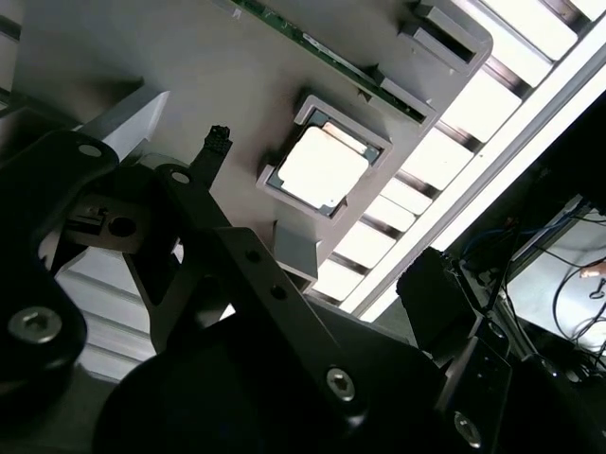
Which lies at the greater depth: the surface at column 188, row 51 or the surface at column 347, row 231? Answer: the surface at column 347, row 231
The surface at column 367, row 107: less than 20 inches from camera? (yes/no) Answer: yes
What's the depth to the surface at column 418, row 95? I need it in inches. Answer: about 8.4 inches
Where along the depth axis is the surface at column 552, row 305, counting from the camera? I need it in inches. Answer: about 51.2 inches
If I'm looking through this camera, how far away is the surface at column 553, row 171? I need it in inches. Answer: about 42.0 inches
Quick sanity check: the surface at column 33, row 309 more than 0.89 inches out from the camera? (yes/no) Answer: yes
